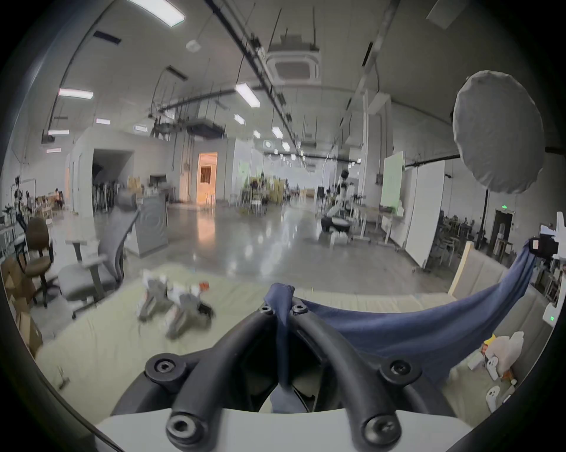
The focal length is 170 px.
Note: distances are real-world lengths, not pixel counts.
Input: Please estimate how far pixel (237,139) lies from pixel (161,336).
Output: 7.04 m.
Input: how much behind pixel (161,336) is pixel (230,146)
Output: 5.73 m.
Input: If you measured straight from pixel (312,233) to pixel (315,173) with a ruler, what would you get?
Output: 4.30 m.
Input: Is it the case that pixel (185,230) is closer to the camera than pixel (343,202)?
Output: Yes.
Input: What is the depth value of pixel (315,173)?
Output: 7.23 m.
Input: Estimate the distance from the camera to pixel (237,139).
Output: 6.08 m.
